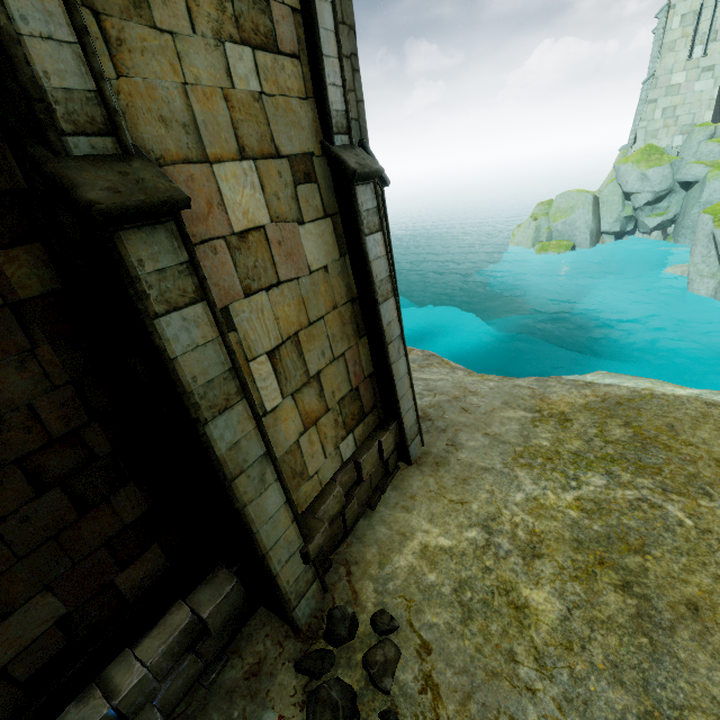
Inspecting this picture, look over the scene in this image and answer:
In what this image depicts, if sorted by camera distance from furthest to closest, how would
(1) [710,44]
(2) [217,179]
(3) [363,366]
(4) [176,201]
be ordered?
1. (1) [710,44]
2. (3) [363,366]
3. (2) [217,179]
4. (4) [176,201]

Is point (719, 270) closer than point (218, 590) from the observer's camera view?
No

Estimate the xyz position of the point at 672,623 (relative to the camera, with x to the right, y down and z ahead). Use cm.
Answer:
(418, 353, 482)

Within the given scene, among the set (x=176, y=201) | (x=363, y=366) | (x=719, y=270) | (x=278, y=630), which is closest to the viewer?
(x=176, y=201)

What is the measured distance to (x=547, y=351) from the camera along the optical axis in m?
23.3

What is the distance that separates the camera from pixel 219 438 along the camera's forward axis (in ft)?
13.0

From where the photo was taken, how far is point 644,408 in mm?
8617

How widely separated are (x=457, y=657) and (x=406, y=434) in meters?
3.70

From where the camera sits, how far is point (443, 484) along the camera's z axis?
7.24 meters

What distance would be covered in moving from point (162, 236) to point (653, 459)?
30.3 ft

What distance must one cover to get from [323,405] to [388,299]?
2.31m

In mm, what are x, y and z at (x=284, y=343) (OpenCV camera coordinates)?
(-1081, -232, 5125)

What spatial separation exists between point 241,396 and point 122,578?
9.24ft

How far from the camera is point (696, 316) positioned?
2308cm

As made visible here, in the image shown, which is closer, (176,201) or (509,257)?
(176,201)

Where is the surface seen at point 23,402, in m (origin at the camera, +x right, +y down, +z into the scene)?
(-3.37, 0.42, 3.61)

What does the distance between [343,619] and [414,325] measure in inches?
934

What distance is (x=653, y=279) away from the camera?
28.8 metres

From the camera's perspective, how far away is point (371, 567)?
5.96 m

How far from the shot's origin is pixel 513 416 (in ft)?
30.2

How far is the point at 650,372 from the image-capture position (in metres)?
19.6

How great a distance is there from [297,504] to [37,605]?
9.98ft
